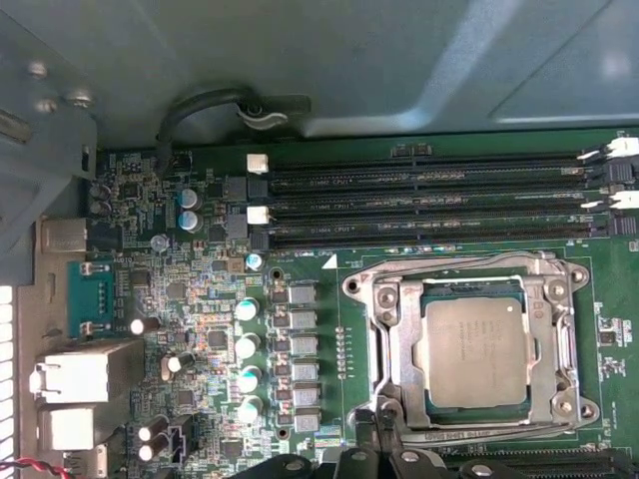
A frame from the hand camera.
does point (492, 407) sit further than 70 millimeters away from the lens
Yes or no?
Answer:
yes
Please tell me the depth of point (138, 25) as seen from the camera. Measure in mm.
Answer:
94 millimeters
Say the depth of the cpu cover at pixel (398, 340). Measure in mm.
Answer:
159 millimeters
Compare the depth of point (582, 303) and point (39, 65); which is closer to the camera?
Answer:
point (39, 65)
Is point (444, 127) or point (14, 131) the nearer one?
Answer:
point (14, 131)
Distance of point (145, 389) from the lens? Measure in mm.
Answer:
167 millimeters
